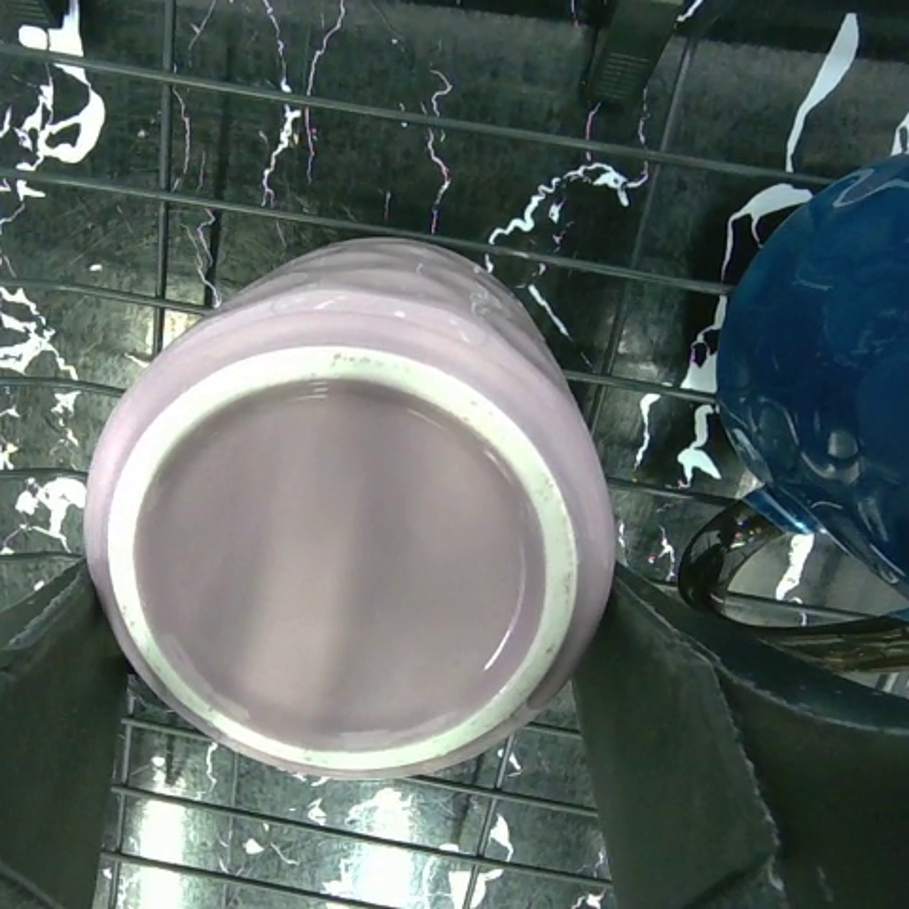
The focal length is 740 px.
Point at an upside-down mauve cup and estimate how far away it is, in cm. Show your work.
Position in the image: (347, 552)
Endpoints: (220, 307), (485, 748)
Size in pixels = sqrt((485 - 220)**2 + (748 - 307)**2) = 514 px
Real size ~ 8.0 cm
Depth = focal length * real size / size in pixels = 740 * 8.0 / 514 = 11.5 cm
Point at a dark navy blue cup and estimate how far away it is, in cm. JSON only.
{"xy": [868, 360], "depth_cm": 12.1}
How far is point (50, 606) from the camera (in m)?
0.107
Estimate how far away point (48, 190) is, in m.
0.204
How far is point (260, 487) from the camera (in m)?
0.108
